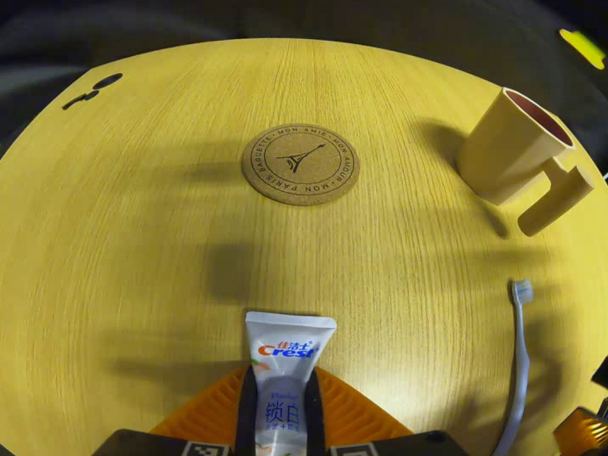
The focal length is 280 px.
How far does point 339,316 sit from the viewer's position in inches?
5.93

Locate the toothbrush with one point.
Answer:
[521, 380]

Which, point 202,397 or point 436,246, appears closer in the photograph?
point 202,397

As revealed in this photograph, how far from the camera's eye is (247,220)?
0.573ft

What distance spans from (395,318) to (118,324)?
0.17m

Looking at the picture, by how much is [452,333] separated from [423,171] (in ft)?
0.49

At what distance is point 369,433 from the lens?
0.07 metres

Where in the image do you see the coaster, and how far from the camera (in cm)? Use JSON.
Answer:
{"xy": [300, 164], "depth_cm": 20.0}

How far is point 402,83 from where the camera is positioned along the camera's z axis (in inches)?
11.77

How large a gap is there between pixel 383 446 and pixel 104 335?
0.17 meters

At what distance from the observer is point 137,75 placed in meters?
0.28

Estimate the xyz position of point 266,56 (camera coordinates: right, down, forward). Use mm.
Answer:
(-45, -271, 302)

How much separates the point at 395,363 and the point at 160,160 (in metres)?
0.24

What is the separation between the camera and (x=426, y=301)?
161mm

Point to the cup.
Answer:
[513, 147]

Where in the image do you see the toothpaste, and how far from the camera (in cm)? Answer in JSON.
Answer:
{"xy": [282, 405], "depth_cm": 9.9}

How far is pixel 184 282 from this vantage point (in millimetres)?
150

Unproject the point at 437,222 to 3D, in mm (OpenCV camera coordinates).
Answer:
(104, -7, 194)

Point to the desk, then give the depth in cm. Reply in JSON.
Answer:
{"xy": [98, 269], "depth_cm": 14.6}

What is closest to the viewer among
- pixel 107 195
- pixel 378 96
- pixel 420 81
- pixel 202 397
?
pixel 202 397

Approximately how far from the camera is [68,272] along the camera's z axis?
0.14m

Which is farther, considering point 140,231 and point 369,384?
point 140,231
